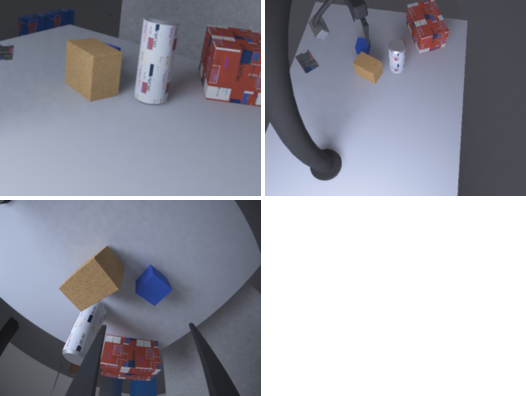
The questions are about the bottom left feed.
Checking the box at (94, 279) against the can at (84, 333), the one with less depth is the box.
The camera's distance to pixel (5, 333) is greater than its distance to pixel (217, 223) by 48.4in.
From the lens, the block at (152, 286) is about 7.4in away.
The estimated depth of pixel (136, 287) from the camera is 8.2in.
Between pixel (34, 330) and pixel (185, 259), the object deeper in the scene is pixel (34, 330).
Measured from the camera, pixel (15, 235) is 6.6in away.
From the viewpoint of this photo, pixel (189, 225) is 6.4in away.
